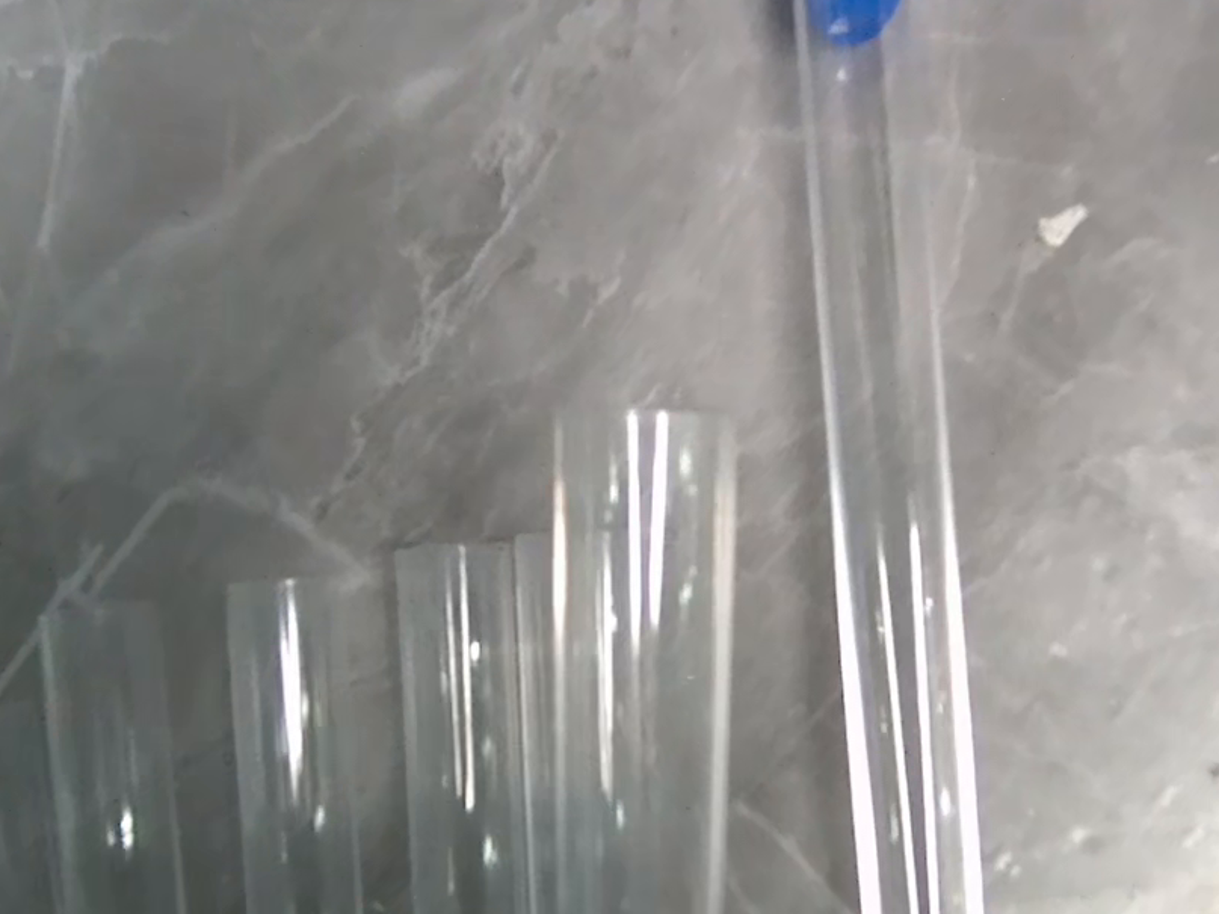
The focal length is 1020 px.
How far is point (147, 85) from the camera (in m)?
0.16
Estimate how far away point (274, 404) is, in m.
0.15
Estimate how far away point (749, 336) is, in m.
0.14
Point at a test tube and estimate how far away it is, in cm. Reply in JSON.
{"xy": [902, 614], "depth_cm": 13.1}
